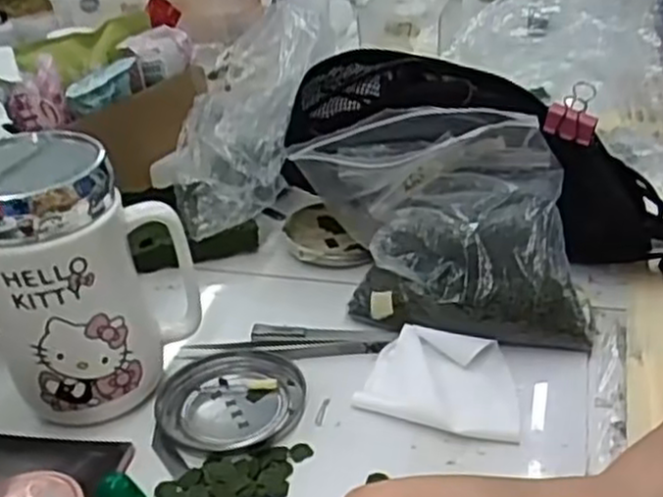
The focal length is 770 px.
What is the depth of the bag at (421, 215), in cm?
47.4
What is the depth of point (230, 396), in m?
0.420
